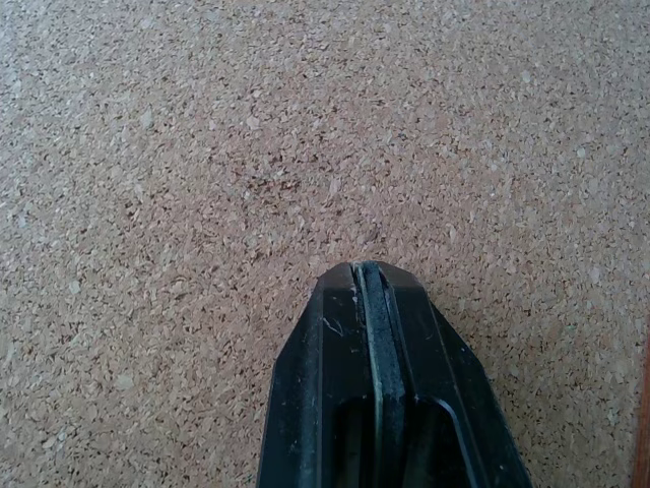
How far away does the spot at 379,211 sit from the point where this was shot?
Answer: ~4.4 inches
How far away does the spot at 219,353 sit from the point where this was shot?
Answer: ~3.9 inches
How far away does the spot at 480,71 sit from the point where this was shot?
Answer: ~5.0 inches
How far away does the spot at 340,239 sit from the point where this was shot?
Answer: ~4.3 inches
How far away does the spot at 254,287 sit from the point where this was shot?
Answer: ~4.2 inches
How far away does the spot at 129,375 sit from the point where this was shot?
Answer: ~3.9 inches
